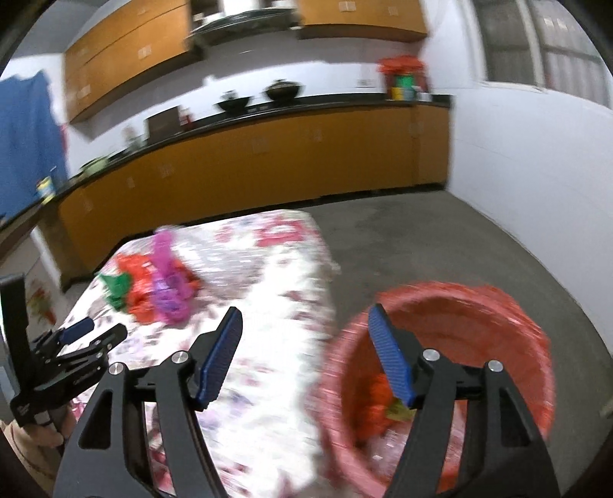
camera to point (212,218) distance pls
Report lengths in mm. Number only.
1796
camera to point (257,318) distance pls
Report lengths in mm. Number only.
291
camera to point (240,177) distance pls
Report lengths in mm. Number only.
1636
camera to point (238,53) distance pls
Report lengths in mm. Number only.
1518
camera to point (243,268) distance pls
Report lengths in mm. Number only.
376
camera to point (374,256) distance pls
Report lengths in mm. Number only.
1206
